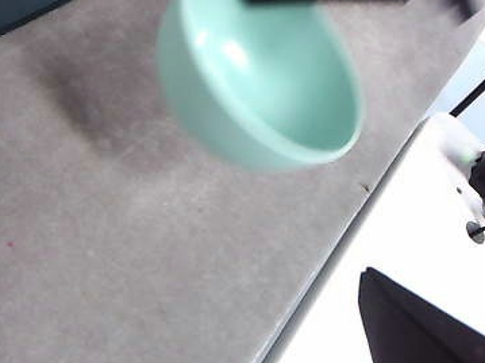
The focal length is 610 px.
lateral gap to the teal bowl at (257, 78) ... Right 5.0cm.
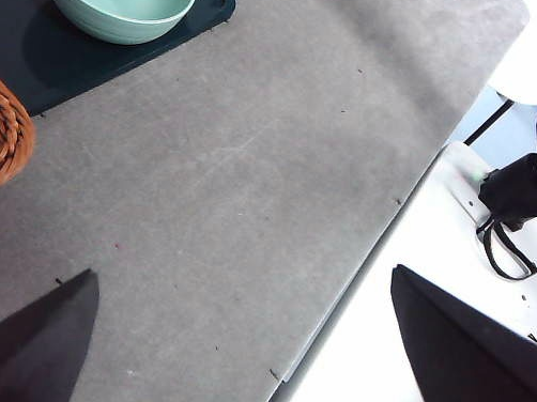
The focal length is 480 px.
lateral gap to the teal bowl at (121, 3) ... Left 11.2cm.
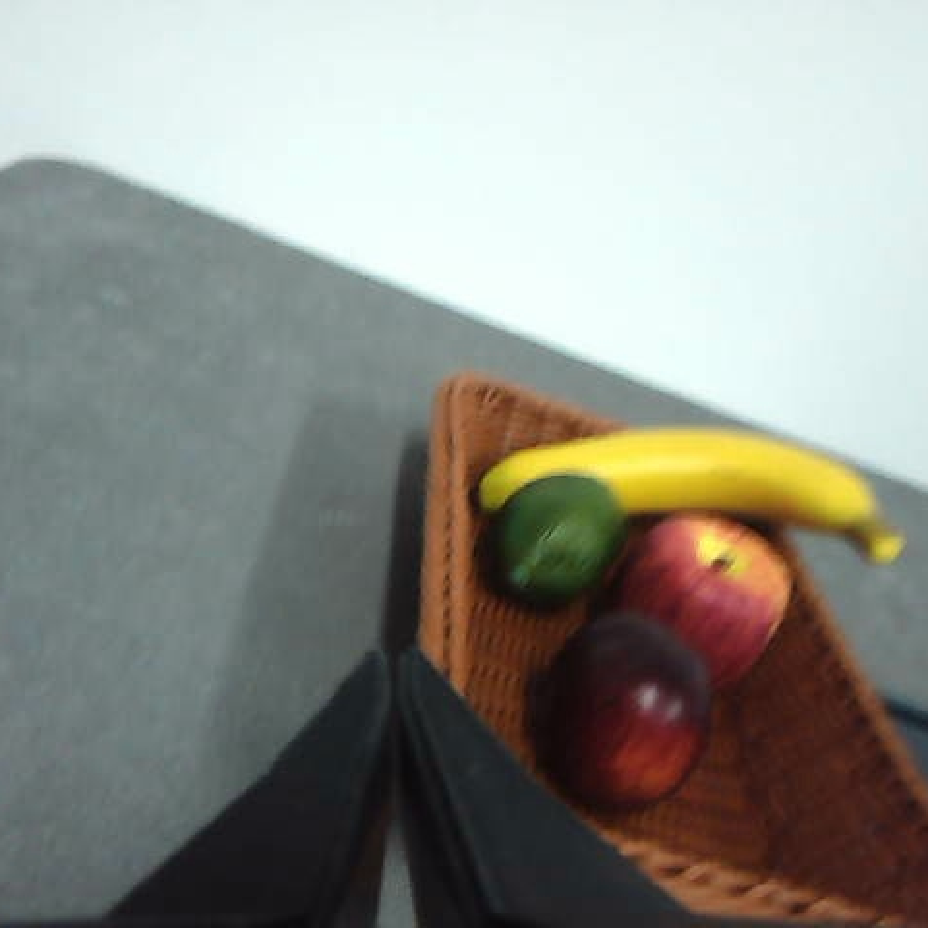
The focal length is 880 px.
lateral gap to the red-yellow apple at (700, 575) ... Right 12.6cm.
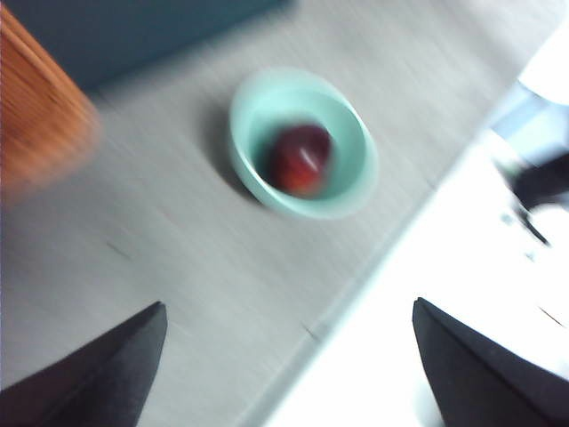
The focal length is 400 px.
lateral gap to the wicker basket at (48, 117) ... Left 14.7cm.
